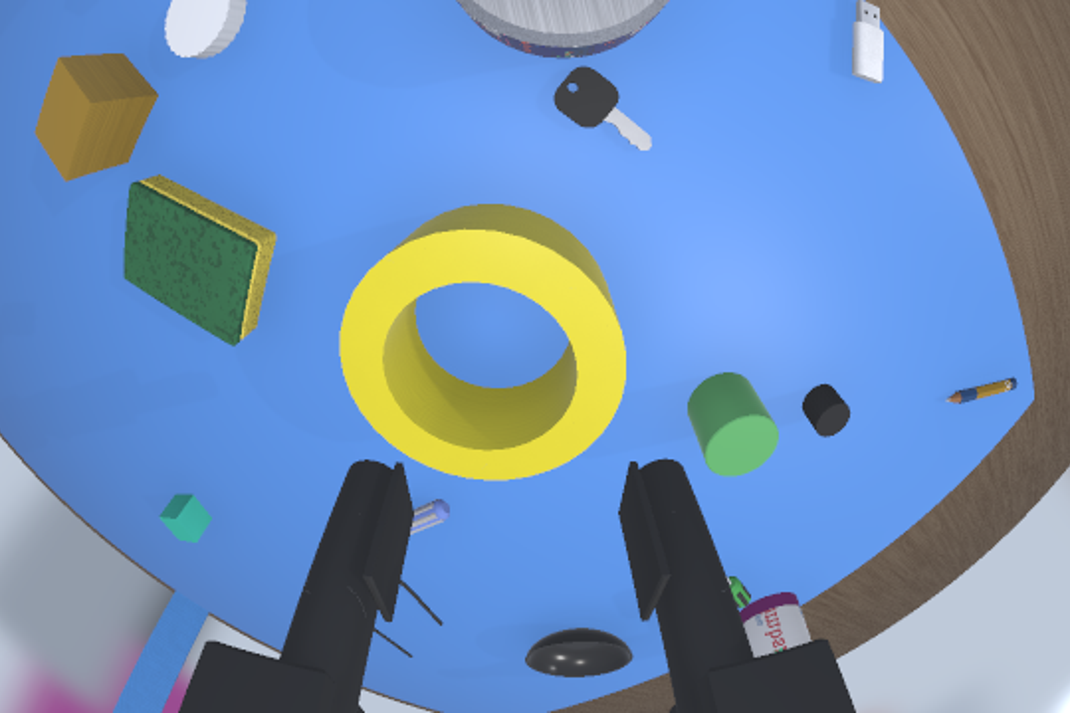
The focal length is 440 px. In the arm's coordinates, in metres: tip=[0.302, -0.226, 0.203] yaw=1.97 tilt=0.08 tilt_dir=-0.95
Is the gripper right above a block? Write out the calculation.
Block: at (98, 117)
Going straight down, the gripper lands at: (535, 299)
Offset right in the image: about -0.209 m
Offset up in the image: about 0.119 m
Image right, in the arm's axes = (cos(yaw), sin(yaw)) = (cos(1.97), sin(1.97)) = (-0.389, 0.921)
Image up, in the arm's axes = (-sin(yaw), cos(yaw)) = (-0.921, -0.389)
Move = offset right * image right + offset up * image up = -0.209 * (-0.389, 0.921) + 0.119 * (-0.921, -0.389) = (-0.028, -0.239) m
Goal = tip + move = (0.302, -0.226) + (-0.028, -0.239) = (0.274, -0.465) m
Distance to move = sqrt((-0.028)^2 + (-0.239)^2) = 0.241 m
Lined up (within 0.02 m)? 0.241 >= 0.02, so no
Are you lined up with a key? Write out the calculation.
Key: at (597, 105)
Going straight down, the gripper lands at: (535, 299)
Offset right in the image: about 0.024 m
Offset up in the image: about 0.088 m
Image right, in the arm's axes = (cos(yaw), sin(yaw)) = (cos(1.97), sin(1.97)) = (-0.389, 0.921)
Image up, in the arm's axes = (-sin(yaw), cos(yaw)) = (-0.921, -0.389)
Move = offset right * image right + offset up * image up = 0.024 * (-0.389, 0.921) + 0.088 * (-0.921, -0.389) = (-0.090, -0.012) m
Goal = tip + move = (0.302, -0.226) + (-0.090, -0.012) = (0.212, -0.238) m
Distance to move = sqrt((-0.090)^2 + (-0.012)^2) = 0.091 m
Lined up (within 0.02 m)? 0.091 >= 0.02, so no
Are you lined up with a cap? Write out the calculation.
Cap: at (825, 410)
Going straight down, the gripper lands at: (535, 299)
Offset right in the image: about 0.161 m
Offset up in the image: about -0.046 m
Image right, in the arm's axes = (cos(yaw), sin(yaw)) = (cos(1.97), sin(1.97)) = (-0.389, 0.921)
Image up, in the arm's axes = (-sin(yaw), cos(yaw)) = (-0.921, -0.389)
Move = offset right * image right + offset up * image up = 0.161 * (-0.389, 0.921) + (-0.046) * (-0.921, -0.389) = (-0.020, 0.166) m
Goal = tip + move = (0.302, -0.226) + (-0.020, 0.166) = (0.282, -0.060) m
Distance to move = sqrt((-0.020)^2 + 0.166^2) = 0.167 m
Lined up (within 0.02 m)? 0.167 >= 0.02, so no
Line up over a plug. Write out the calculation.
Plug: at (866, 42)
Going straight down, the gripper lands at: (535, 299)
Offset right in the image: about 0.148 m
Offset up in the image: about 0.142 m
Image right, in the arm's axes = (cos(yaw), sin(yaw)) = (cos(1.97), sin(1.97)) = (-0.389, 0.921)
Image up, in the arm's axes = (-sin(yaw), cos(yaw)) = (-0.921, -0.389)
Move = offset right * image right + offset up * image up = 0.148 * (-0.389, 0.921) + 0.142 * (-0.921, -0.389) = (-0.188, 0.081) m
Goal = tip + move = (0.302, -0.226) + (-0.188, 0.081) = (0.114, -0.145) m
Distance to move = sqrt((-0.188)^2 + 0.081^2) = 0.205 m
Already lined up (within 0.02 m)? 0.205 >= 0.02, so no
